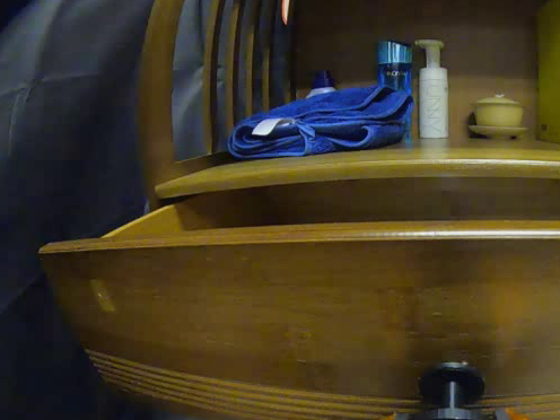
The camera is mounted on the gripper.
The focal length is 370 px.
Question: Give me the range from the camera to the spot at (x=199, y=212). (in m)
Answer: 0.385m

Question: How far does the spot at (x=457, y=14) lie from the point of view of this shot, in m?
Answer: 0.549m

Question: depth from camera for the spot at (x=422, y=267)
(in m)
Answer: 0.132m

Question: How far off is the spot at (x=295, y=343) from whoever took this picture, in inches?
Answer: 6.5in

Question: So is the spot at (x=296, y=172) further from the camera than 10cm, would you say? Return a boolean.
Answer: True

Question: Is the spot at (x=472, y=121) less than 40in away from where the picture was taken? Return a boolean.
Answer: True

